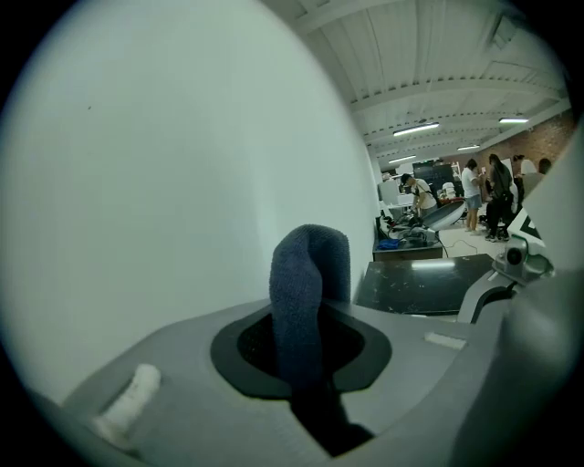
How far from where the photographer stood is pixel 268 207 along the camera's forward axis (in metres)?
0.14

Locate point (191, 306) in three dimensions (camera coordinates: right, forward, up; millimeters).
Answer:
(-65, 70, -48)

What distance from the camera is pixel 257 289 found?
115mm

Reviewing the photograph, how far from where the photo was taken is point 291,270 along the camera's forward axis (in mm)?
83

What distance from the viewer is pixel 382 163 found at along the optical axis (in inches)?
168.03

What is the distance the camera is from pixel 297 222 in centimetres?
17.9

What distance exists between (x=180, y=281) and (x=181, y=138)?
99 mm

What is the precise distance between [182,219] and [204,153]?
54mm

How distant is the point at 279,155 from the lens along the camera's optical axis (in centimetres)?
16.5

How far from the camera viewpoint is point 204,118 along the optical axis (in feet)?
0.28

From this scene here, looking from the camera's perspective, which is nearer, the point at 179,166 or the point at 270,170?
the point at 179,166

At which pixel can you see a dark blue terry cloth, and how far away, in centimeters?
(306,293), 7.6 centimeters

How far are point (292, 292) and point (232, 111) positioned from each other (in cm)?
17.3

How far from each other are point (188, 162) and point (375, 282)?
515 mm

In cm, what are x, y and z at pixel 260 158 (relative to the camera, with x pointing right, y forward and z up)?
(-3.5, 13.7, 7.9)

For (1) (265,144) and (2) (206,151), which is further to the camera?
(1) (265,144)

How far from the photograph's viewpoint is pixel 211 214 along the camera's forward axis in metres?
0.09

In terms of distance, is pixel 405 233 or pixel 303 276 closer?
pixel 303 276
